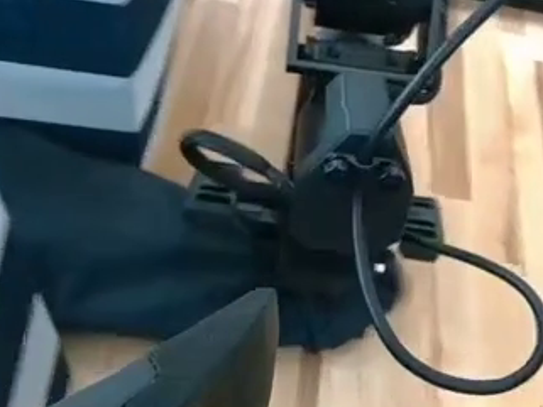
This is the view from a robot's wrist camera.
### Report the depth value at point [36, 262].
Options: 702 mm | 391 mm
391 mm

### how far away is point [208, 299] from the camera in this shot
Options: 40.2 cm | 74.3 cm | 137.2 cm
40.2 cm

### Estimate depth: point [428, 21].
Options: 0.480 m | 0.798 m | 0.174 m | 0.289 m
0.289 m

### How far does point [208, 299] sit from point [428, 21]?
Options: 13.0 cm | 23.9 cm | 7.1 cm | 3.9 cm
23.9 cm

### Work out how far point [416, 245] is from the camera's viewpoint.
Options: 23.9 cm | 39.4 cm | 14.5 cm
39.4 cm

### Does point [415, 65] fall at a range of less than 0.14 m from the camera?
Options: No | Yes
No

